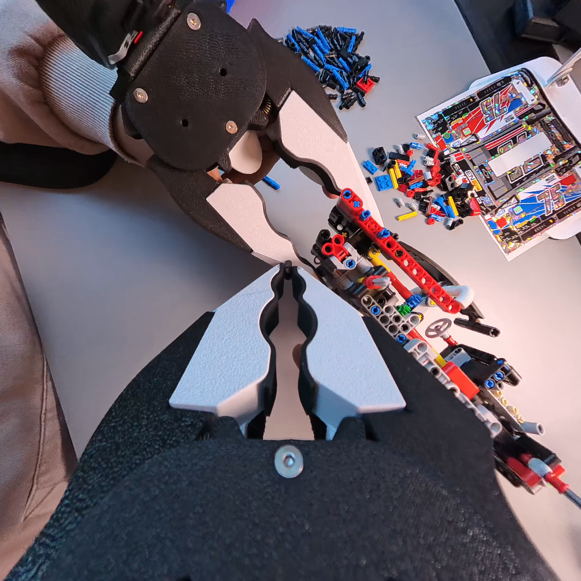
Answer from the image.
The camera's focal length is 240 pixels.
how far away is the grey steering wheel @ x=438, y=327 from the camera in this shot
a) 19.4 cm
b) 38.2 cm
a
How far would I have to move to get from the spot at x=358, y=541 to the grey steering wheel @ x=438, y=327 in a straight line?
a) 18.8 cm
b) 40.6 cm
a
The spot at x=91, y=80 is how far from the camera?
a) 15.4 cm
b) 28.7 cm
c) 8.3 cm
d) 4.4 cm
a
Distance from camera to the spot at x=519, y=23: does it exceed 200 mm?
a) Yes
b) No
a
